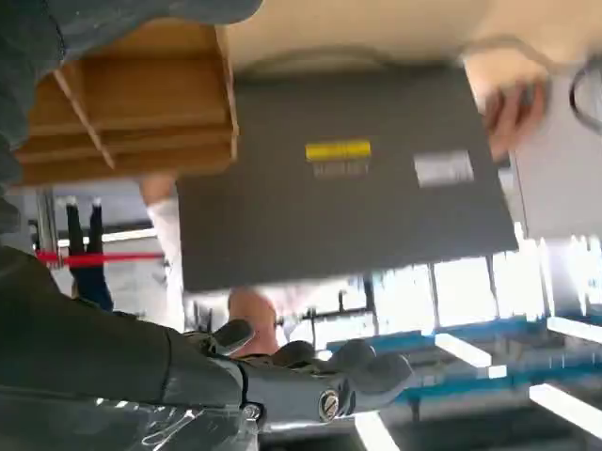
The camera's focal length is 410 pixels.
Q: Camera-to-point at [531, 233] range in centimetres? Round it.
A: 67 cm.
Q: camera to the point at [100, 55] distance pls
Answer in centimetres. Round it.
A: 29 cm.
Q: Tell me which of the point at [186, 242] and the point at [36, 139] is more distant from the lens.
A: The point at [186, 242].
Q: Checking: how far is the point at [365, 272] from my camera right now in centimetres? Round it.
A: 42 cm.
